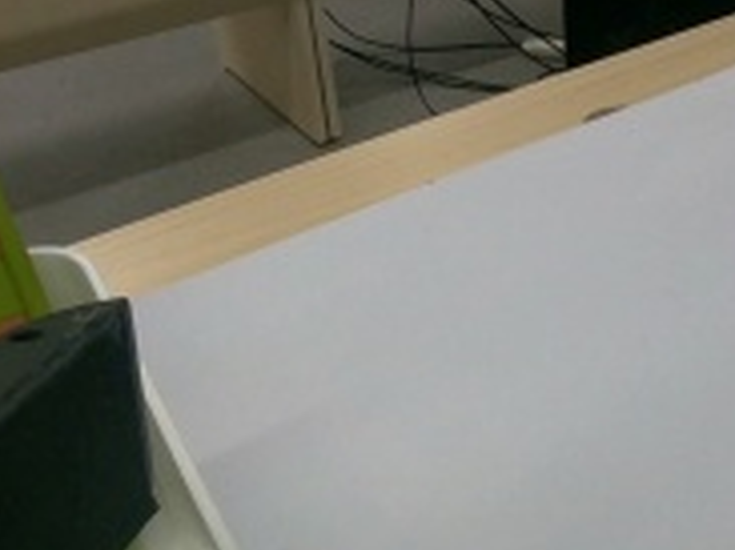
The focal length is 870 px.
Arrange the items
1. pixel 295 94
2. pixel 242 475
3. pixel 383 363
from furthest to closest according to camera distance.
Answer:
pixel 295 94
pixel 383 363
pixel 242 475

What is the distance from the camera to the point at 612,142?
1.554ft

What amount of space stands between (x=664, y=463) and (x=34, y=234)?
5.511 feet

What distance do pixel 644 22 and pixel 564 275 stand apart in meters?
1.29

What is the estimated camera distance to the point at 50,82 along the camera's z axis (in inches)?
95.42

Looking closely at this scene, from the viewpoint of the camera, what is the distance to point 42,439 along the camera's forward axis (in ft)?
0.25

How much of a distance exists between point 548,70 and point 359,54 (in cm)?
49.7

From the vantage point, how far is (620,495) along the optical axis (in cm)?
28.1

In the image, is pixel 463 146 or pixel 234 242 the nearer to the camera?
pixel 234 242

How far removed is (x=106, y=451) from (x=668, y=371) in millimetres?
282

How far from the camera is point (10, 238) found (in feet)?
0.81

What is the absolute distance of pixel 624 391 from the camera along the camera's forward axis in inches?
12.69

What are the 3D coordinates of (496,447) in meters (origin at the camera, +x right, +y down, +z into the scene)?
(0.046, 0.061, 0.306)

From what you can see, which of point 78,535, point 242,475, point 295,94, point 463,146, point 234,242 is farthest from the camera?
point 295,94

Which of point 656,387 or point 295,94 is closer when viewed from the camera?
point 656,387

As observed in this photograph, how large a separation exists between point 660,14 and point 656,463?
4.535 feet

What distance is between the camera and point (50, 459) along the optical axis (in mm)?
77

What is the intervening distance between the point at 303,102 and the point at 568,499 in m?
1.76

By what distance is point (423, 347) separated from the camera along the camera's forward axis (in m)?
0.35

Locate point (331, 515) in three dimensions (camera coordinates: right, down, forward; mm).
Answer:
(-11, 79, 290)

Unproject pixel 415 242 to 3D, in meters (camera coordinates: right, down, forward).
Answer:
(0.024, -0.015, 0.414)

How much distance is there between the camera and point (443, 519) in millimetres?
283

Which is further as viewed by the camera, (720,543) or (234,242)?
(234,242)
